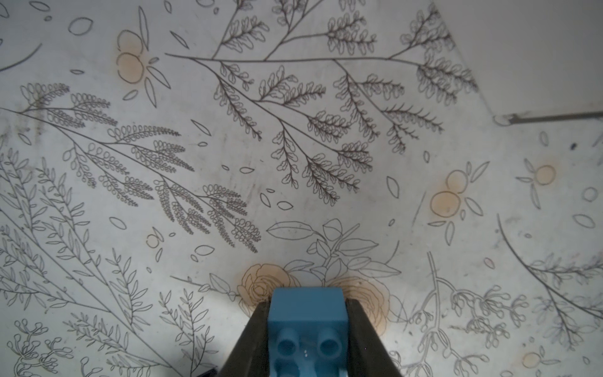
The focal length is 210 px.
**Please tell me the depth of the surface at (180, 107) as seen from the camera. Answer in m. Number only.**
0.085

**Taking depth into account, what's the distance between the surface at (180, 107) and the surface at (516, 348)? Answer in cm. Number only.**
19.0

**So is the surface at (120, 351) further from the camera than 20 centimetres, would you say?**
No

